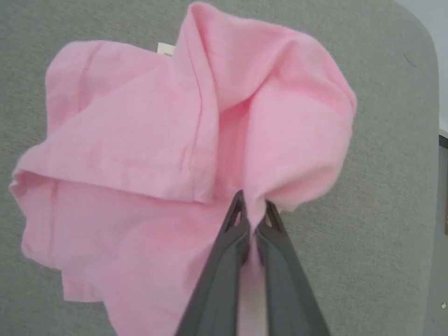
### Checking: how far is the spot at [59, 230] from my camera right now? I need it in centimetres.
13 centimetres from the camera.

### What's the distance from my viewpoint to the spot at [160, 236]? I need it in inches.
I'd estimate 5 inches.

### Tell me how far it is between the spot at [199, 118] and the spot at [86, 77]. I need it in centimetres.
7 centimetres

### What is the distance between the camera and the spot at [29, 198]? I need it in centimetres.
Maybe 13 centimetres.

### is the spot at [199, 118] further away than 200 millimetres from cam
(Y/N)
N

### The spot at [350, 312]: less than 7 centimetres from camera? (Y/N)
N

